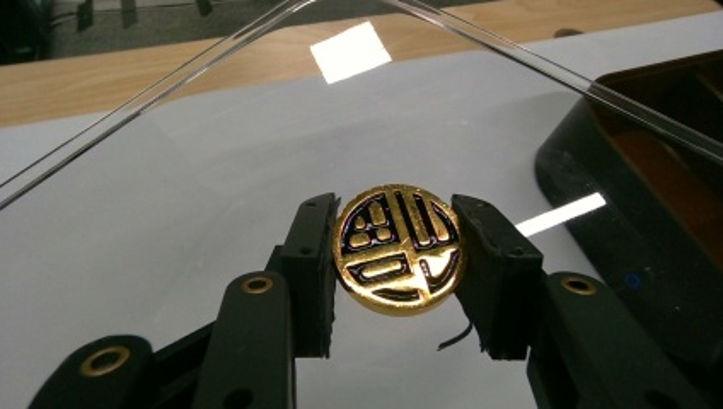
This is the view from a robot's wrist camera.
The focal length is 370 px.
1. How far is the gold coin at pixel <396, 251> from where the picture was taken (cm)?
8.8 cm.
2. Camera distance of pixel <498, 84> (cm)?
31.9 cm.
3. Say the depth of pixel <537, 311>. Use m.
0.071 m.
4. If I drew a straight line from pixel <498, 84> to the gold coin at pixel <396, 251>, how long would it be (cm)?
28.1 cm.
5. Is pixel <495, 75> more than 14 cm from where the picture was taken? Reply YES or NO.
YES.
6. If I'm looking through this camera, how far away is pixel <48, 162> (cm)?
23.1 cm.
